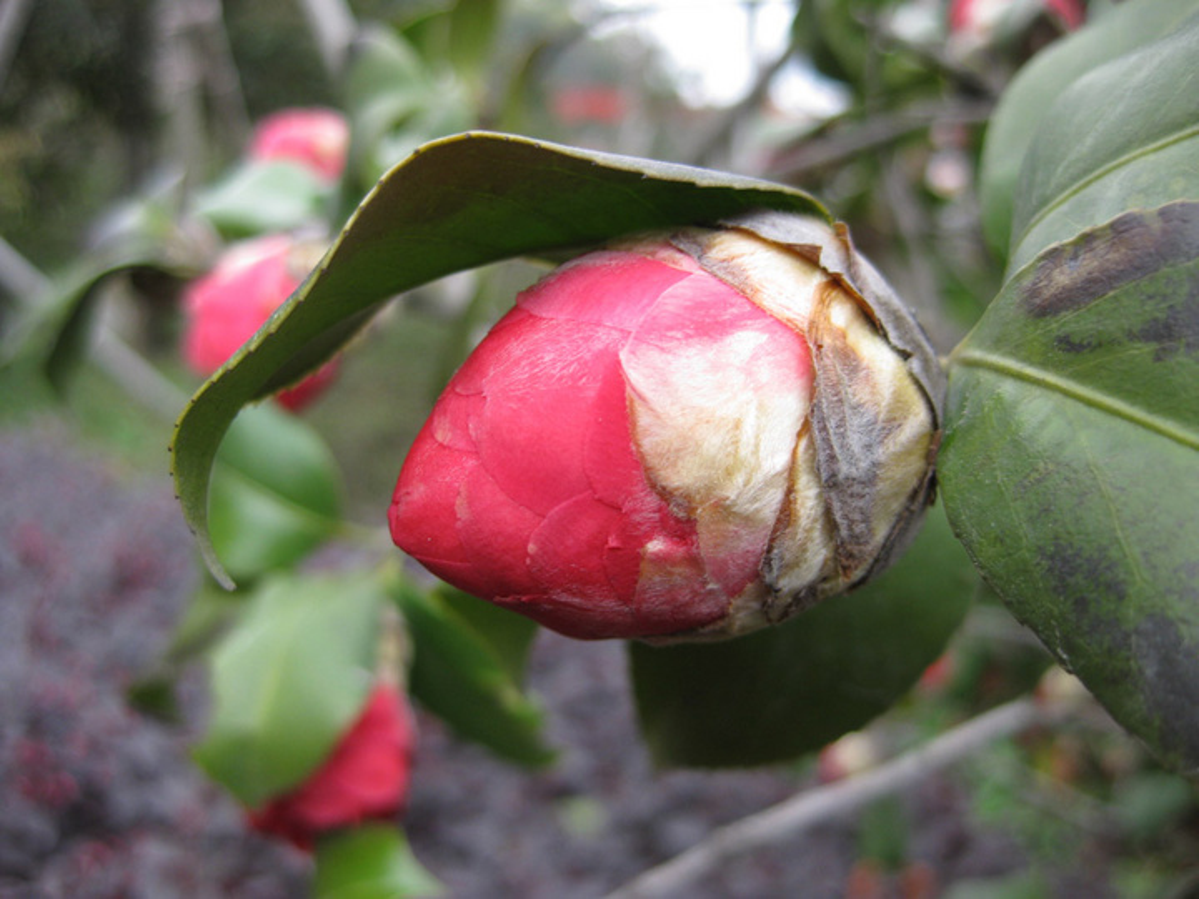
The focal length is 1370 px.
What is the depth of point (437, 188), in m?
0.095
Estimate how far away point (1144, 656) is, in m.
0.086
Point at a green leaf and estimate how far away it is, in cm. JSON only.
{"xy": [450, 238], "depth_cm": 10.1}
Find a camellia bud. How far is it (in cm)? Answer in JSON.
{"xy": [680, 438], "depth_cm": 9.3}
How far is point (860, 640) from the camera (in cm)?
12.7
